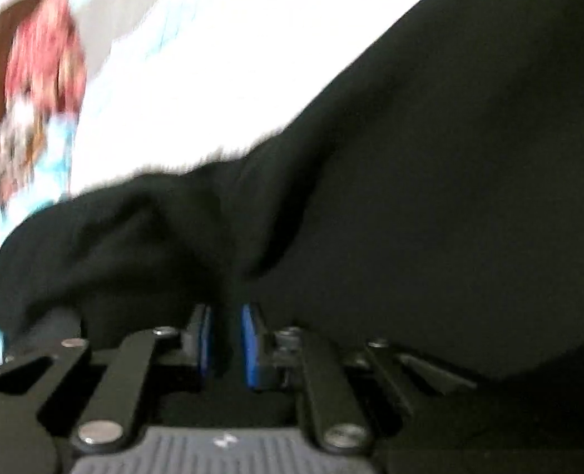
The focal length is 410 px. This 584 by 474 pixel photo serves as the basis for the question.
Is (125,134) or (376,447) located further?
(125,134)

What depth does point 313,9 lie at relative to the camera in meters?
0.277

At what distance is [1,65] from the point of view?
3.167ft

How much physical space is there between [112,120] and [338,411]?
708 mm

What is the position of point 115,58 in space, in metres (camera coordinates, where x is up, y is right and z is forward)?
(0.331, -0.315, 0.661)

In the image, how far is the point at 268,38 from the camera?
12.25 inches

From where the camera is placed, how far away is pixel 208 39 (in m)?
0.416

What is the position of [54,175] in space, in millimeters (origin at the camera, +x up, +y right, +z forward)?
(121, -470, 721)

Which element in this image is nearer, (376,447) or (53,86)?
(376,447)

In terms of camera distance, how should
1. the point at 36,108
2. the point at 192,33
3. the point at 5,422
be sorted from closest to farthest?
the point at 5,422
the point at 192,33
the point at 36,108

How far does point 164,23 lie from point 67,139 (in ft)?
1.228

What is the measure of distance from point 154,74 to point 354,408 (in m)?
0.573

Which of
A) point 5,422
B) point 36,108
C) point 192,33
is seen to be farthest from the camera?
point 36,108

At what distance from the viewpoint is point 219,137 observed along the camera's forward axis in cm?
31.1

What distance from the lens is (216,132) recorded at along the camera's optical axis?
0.317 metres

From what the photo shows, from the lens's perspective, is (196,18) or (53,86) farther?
(53,86)

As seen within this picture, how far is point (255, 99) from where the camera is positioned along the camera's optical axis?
0.293m

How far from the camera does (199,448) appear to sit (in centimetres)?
5.6

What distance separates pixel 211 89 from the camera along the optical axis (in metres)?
0.354

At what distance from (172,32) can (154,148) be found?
24.2cm

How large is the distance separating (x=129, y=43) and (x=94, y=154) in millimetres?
208

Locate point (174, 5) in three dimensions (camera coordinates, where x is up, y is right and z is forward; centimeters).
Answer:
(34.2, -16.3, 52.2)
